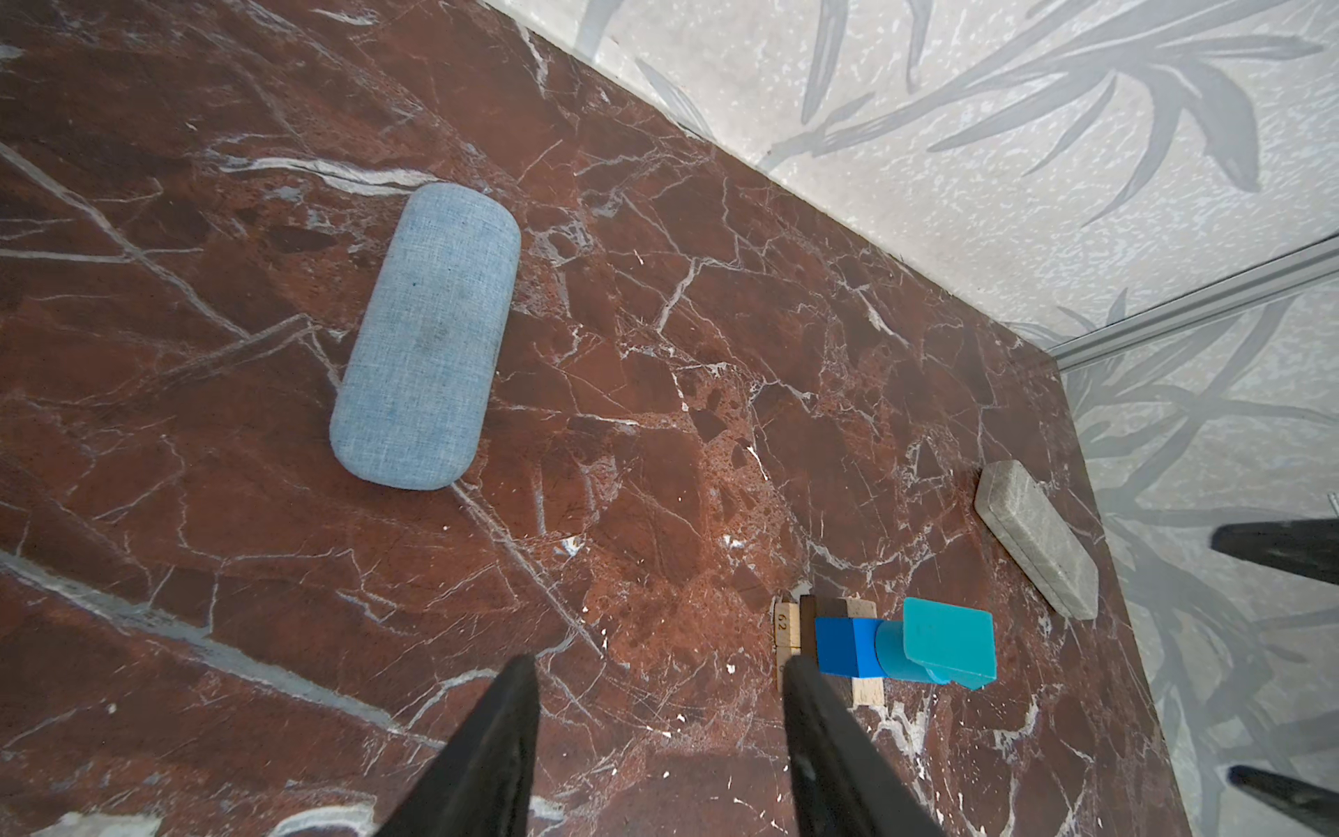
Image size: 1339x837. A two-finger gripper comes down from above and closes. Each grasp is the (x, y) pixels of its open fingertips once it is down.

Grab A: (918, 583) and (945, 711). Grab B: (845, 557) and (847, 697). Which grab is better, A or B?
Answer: A

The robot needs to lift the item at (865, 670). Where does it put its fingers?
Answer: [[921, 583], [939, 708]]

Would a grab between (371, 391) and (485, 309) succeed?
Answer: No

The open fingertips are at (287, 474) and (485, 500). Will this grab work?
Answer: No

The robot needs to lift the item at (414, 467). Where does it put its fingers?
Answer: [[347, 310], [513, 361]]

